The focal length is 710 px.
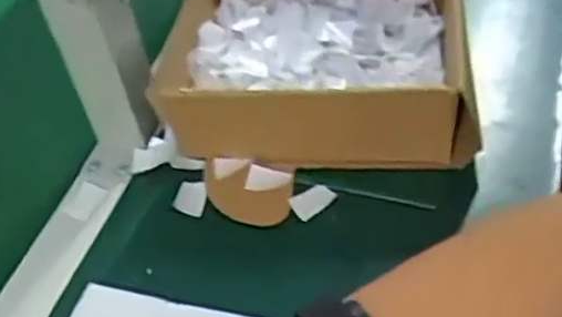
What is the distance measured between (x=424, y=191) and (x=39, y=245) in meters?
0.264

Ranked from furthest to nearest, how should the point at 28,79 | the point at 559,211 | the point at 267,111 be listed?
the point at 28,79
the point at 267,111
the point at 559,211

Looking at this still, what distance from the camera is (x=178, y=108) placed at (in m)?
0.480

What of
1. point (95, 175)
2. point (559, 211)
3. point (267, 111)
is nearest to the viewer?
point (559, 211)

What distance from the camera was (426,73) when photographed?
0.540 metres

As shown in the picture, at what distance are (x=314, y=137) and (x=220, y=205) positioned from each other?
8.0cm

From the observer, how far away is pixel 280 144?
497 millimetres

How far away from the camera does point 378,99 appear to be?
452mm

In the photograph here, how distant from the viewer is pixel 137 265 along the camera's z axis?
474 mm

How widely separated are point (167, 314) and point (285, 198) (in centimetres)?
11.2

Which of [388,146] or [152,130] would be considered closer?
[388,146]

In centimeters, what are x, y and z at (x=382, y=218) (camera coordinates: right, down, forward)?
(6.8, 4.1, 47.7)

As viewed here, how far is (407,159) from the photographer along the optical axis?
0.491 m

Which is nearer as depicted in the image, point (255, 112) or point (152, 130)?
point (255, 112)

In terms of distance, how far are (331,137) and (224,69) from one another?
11.2 centimetres

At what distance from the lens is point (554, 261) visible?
0.391 m

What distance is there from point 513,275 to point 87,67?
30.8cm

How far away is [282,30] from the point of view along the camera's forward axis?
60.4 cm

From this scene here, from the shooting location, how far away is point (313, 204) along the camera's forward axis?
0.494m

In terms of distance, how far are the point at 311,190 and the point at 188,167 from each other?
9.8cm

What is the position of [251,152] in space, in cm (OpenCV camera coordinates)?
(-2.1, -0.4, 50.9)

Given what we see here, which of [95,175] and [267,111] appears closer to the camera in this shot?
[267,111]

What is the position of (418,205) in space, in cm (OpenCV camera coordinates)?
(9.4, 3.2, 48.0)
